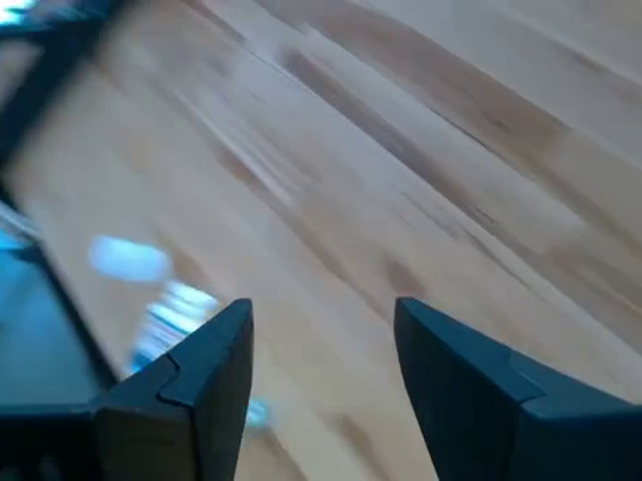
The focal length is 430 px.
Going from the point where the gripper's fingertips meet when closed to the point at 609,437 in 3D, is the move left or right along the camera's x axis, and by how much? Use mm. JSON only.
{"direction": "right", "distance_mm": 28}

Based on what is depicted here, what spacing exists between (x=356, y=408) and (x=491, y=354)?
0.261m

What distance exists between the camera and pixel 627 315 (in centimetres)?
27.4

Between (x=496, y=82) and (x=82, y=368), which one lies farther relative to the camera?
(x=82, y=368)

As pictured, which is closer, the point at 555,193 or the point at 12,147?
the point at 555,193

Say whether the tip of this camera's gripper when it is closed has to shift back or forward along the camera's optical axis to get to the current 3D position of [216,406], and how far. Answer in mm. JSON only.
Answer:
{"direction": "back", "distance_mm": 42}

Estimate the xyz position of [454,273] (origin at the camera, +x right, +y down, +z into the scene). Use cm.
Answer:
(9.3, 2.3, 31.2)

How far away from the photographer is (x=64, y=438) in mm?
33

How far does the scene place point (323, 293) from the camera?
1.120ft

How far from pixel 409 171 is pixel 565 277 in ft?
0.415

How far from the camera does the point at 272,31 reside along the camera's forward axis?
407 millimetres

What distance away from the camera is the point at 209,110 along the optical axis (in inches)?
16.39

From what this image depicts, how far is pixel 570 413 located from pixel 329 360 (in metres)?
0.283

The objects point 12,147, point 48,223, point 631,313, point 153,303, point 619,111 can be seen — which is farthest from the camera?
point 12,147

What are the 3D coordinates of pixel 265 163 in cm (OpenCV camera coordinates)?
(-5.0, -6.8, 38.2)

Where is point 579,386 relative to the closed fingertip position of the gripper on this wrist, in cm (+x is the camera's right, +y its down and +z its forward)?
(3.5, 0.3, -4.4)

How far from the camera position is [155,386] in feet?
0.199

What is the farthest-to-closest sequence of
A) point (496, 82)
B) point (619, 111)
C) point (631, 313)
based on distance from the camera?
point (496, 82)
point (619, 111)
point (631, 313)

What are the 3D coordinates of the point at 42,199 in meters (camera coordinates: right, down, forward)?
(-0.326, -0.048, 0.481)

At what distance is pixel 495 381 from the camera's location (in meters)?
0.067

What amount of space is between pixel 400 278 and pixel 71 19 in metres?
0.456

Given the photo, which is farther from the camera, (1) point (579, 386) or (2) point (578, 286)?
(2) point (578, 286)

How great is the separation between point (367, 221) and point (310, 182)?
6.0 cm

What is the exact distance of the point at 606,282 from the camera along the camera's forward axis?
0.281 m

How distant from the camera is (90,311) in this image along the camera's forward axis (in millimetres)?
422

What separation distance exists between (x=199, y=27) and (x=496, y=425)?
476 millimetres

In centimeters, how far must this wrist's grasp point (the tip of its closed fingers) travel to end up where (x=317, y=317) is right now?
23.3
